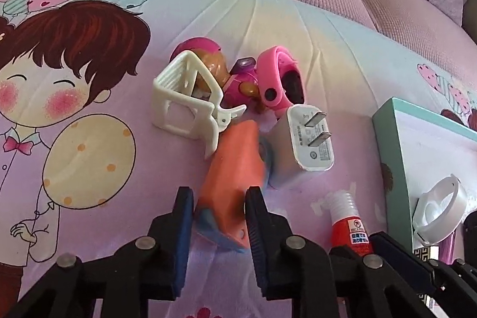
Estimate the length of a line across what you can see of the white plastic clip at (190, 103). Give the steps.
Physical size: about 4.6 cm
Edge pixels: (159, 74), (219, 132)
Apparent size = sqrt((219 - 159)^2 + (132 - 74)^2) = 83 px
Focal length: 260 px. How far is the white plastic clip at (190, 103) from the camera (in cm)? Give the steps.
Distance from the camera = focal length * physical size / apparent size = 260 * 4.6 / 83 = 14.4 cm
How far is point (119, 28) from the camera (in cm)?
20.2
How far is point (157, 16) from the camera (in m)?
0.220
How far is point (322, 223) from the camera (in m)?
0.155
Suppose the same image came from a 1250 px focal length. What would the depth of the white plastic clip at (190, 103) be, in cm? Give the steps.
Distance from the camera = focal length * physical size / apparent size = 1250 * 4.6 / 83 = 69.3 cm
